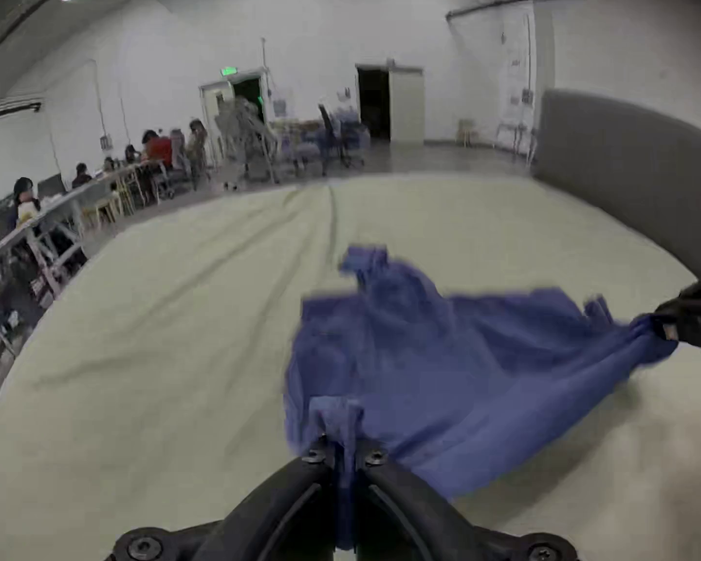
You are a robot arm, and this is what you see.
1. distance camera point 538,206
A: 0.78 m
B: 1.68 m
C: 1.14 m
A
2. What distance separates point 174,181 from the camera?
A: 3.74 m
B: 1.73 m
A
3. Give me the range from the camera to point 193,115.
A: 3.33 m
B: 5.06 m
B
4. Please tell me the depth of point 129,196 as seen from the camera.
A: 3.59 m
B: 7.49 m
C: 2.48 m
D: 5.18 m
A
5. Roughly how far is point 129,196 from point 193,115 in the actual scene?
A: 2.78 m
B: 1.28 m
A
6. Point 399,116 is how far from the camera?
A: 6.15 m
B: 3.29 m
A
7. From the viewpoint of this shot, is point 504,239 under 0.26 m away?
A: Yes
B: No
B
